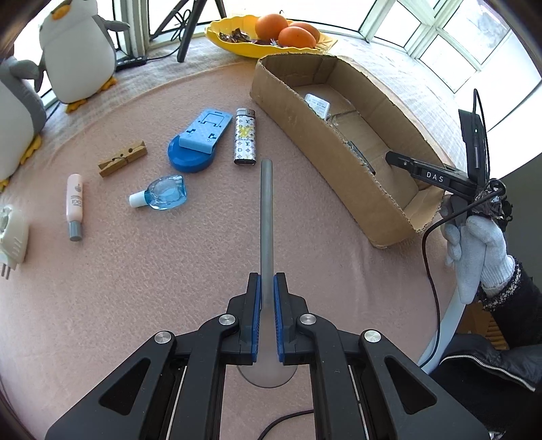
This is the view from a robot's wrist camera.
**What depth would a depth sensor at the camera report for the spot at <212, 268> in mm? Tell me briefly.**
170mm.

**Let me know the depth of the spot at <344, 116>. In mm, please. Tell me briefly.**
268mm or so.

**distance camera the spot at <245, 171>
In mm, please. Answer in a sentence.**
It's about 206mm away.

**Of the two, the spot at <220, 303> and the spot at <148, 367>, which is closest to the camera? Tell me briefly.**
The spot at <148, 367>, by the look of it.

